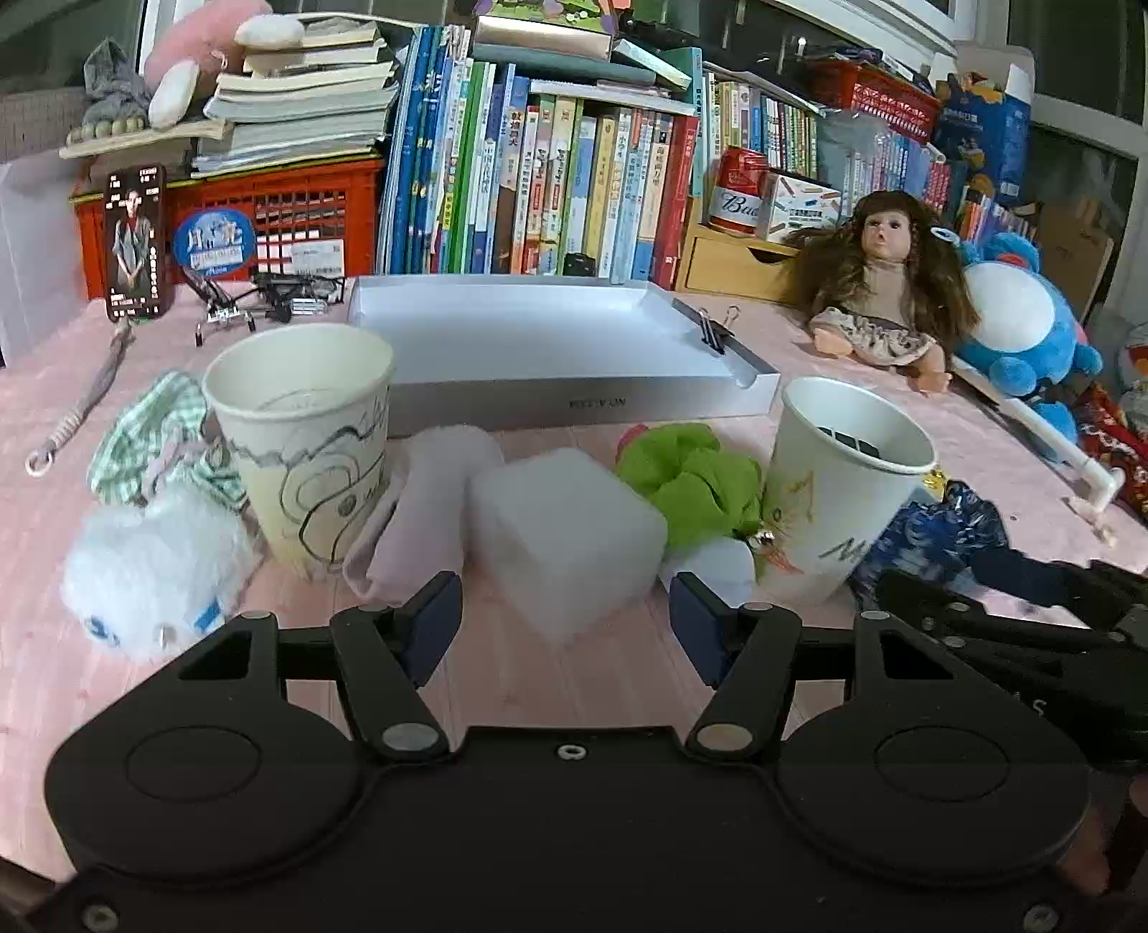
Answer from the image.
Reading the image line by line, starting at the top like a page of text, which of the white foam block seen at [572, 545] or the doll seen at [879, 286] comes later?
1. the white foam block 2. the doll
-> 1
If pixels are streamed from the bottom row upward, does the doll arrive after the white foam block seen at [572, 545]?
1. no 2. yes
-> 2
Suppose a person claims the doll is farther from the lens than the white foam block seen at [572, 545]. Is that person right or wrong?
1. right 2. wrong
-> 1
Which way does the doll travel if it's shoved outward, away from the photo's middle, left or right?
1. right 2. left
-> 1
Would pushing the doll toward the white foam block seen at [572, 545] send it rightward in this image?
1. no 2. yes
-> 1
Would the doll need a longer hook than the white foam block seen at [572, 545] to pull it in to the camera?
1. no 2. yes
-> 2
